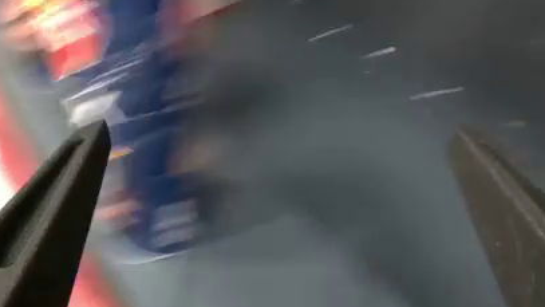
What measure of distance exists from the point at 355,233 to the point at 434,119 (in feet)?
0.49

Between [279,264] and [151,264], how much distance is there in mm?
83

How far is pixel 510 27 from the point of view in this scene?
0.34 m

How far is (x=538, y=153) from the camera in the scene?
1.194ft

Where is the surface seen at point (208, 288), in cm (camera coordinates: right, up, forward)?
(-4.0, -8.4, 27.2)

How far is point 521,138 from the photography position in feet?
1.21

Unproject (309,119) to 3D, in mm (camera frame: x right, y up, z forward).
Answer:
(34, 31, 404)

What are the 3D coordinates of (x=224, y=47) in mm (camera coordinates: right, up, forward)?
(-54, 117, 484)

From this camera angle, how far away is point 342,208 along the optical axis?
0.34m

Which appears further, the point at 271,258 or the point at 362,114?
the point at 362,114

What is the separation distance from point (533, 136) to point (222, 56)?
0.982ft

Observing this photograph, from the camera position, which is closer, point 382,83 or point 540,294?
point 540,294

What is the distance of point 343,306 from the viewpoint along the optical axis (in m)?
0.28

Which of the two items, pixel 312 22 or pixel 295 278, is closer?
pixel 295 278

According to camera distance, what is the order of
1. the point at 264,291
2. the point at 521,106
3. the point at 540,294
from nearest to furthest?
the point at 540,294
the point at 264,291
the point at 521,106

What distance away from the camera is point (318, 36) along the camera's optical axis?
0.47 metres

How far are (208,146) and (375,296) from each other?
176mm

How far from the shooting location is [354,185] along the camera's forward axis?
0.35 m

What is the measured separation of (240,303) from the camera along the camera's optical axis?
26.8 centimetres

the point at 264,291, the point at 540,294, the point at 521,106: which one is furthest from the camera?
the point at 521,106

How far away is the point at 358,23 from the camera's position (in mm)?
433

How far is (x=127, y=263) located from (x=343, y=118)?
0.23 m
